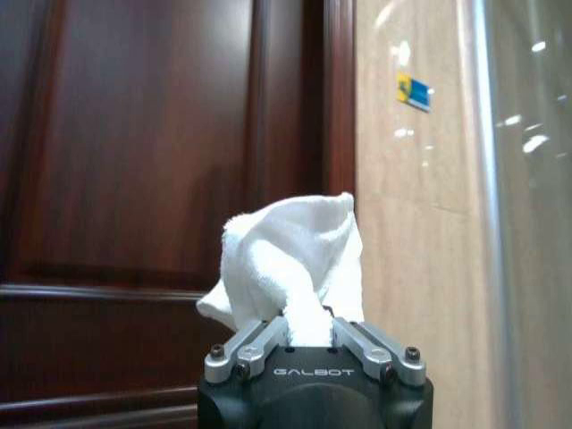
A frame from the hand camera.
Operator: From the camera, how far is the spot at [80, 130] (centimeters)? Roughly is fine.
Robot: It's about 56 cm away.
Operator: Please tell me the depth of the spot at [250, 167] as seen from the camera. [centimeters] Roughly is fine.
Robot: Somewhere near 70 cm.
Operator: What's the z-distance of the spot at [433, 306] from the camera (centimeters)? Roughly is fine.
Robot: The camera is 77 cm from the spot at [433, 306].
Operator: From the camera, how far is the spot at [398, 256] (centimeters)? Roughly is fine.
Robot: It's about 74 cm away.
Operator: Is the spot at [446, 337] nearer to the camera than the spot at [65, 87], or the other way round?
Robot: the spot at [65, 87]
